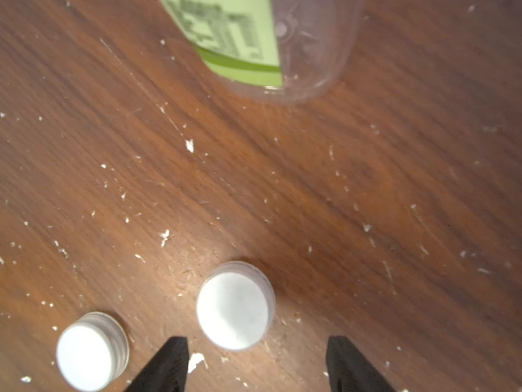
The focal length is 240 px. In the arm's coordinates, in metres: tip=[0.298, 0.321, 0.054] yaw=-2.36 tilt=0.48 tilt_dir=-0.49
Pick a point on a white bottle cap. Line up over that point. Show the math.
White bottle cap: at (236, 298)
Where the gripper would land: (254, 325)
Gap right in the picture ≈ -0.009 m
Gap up in the picture ≈ 0.012 m
Picture right, in the arm's axes = (cos(yaw), sin(yaw)) = (cos(-2.36), sin(-2.36)) = (-0.710, -0.704)
Picture up, in the arm's axes = (-sin(yaw), cos(yaw)) = (0.704, -0.710)
Move = gap right × picture right + gap up × picture up = -0.009 × (-0.710, -0.704) + 0.012 × (0.704, -0.710) = (0.015, -0.002) m
Target = tip + move = (0.298, 0.321) + (0.015, -0.002) = (0.313, 0.319) m
Length of the move = √(0.015² + (-0.002)²) = 0.015 m
Lined up to begin with (within 0.02 m)? 0.015 < 0.02, so yes
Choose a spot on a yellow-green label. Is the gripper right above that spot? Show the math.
Yellow-green label: at (226, 27)
Where the gripper would land: (254, 325)
Gap right in the picture ≈ -0.003 m
Gap up in the picture ≈ 0.100 m
Picture right, in the arm's axes = (cos(yaw), sin(yaw)) = (cos(-2.36), sin(-2.36)) = (-0.710, -0.704)
Picture up, in the arm's axes = (-sin(yaw), cos(yaw)) = (0.704, -0.710)
Move = gap right × picture right + gap up × picture up = -0.003 × (-0.710, -0.704) + 0.100 × (0.704, -0.710) = (0.073, -0.069) m
Target = tip + move = (0.298, 0.321) + (0.073, -0.069) = (0.371, 0.252) m
Length of the move = √(0.073² + (-0.069)²) = 0.100 m
Lined up (within 0.02 m)? 0.100 ≥ 0.02, so no
